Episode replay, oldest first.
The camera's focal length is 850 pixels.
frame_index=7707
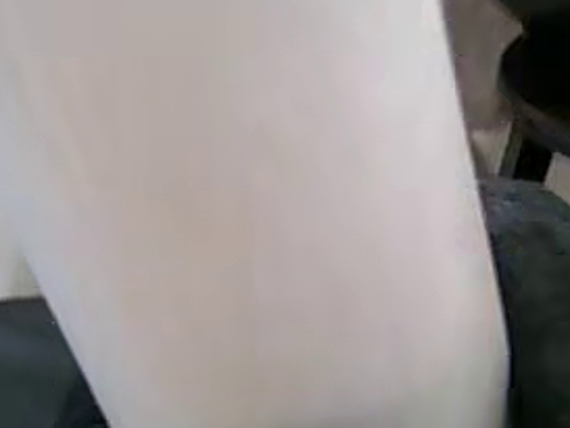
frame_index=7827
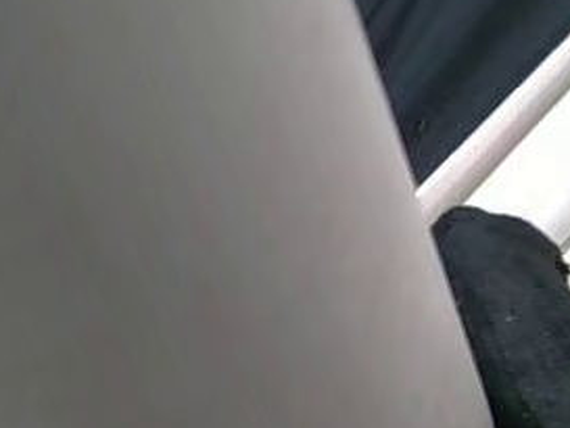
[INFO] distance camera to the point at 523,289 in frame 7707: 7 centimetres
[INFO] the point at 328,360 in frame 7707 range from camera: 6 centimetres
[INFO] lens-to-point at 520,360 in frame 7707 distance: 7 centimetres
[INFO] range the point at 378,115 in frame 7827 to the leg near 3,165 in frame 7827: 3 centimetres
